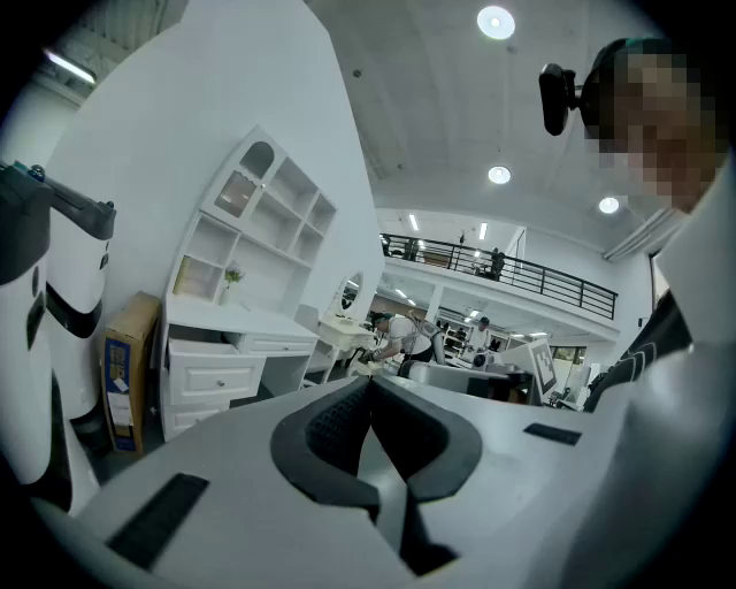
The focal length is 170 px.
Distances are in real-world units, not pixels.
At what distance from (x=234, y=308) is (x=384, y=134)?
18.599ft

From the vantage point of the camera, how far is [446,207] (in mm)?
5084

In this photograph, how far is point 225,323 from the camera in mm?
762

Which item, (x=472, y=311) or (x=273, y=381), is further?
(x=472, y=311)

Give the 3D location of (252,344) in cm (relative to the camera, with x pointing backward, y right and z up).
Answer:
(-86.8, -67.3, -29.7)

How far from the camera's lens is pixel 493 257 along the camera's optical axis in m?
4.453

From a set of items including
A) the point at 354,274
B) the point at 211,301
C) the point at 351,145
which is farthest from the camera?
the point at 354,274

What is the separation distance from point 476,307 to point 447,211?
3278mm

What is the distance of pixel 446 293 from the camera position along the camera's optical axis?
16.580 feet

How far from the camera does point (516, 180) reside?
11.445ft

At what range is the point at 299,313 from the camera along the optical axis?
1.873 meters

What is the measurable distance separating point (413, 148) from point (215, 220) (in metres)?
5.616

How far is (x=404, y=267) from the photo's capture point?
205.07 inches

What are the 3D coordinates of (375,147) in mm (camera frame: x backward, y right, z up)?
(-4475, 185, 4528)

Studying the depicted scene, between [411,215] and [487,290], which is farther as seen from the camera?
[411,215]

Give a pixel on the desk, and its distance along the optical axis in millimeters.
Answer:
[220,346], 753 millimeters

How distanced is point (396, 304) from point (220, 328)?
572.2 centimetres

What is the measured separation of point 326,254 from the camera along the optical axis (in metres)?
2.028
